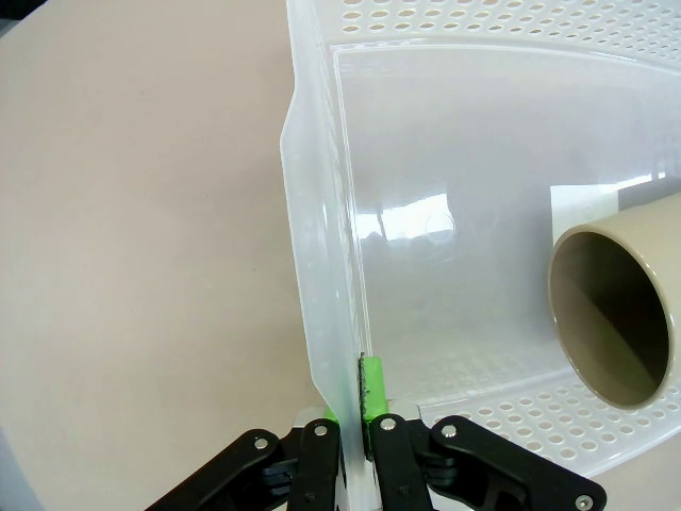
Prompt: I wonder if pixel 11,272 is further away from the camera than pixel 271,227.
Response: Yes.

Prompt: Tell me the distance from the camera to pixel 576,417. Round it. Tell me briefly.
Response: The depth at pixel 576,417 is 6 inches.

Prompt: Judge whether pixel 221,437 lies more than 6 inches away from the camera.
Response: Yes.

